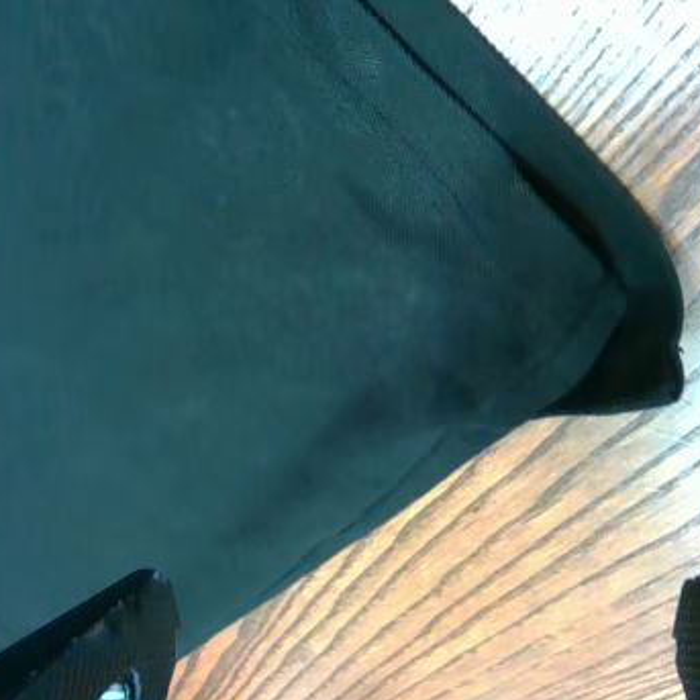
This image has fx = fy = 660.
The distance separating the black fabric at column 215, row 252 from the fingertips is 13 cm.
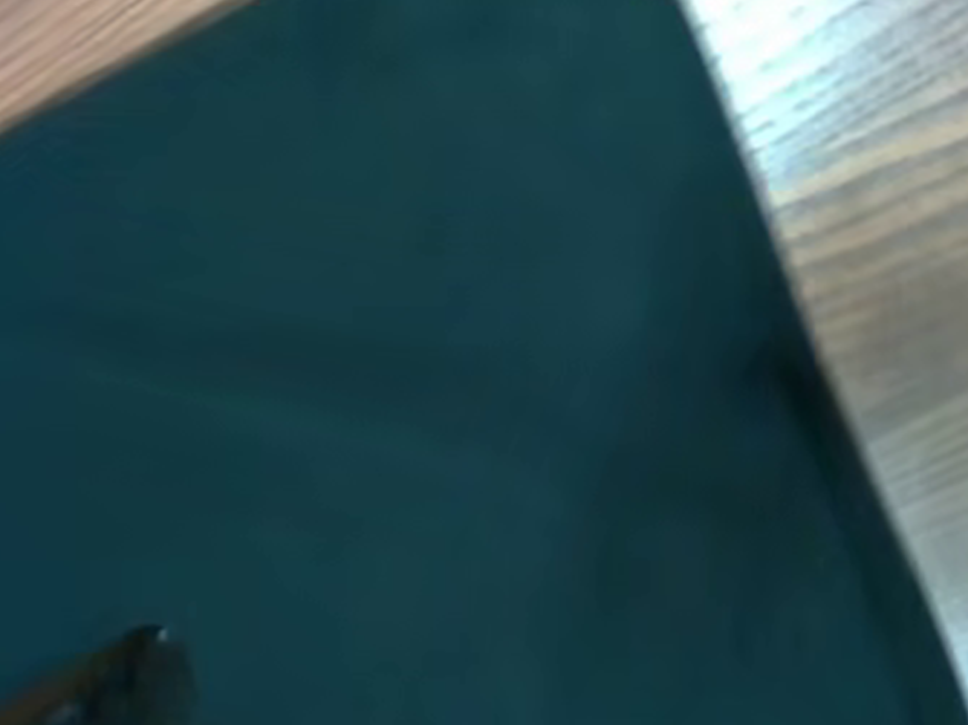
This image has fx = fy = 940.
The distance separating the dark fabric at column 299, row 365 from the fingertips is 23 cm.
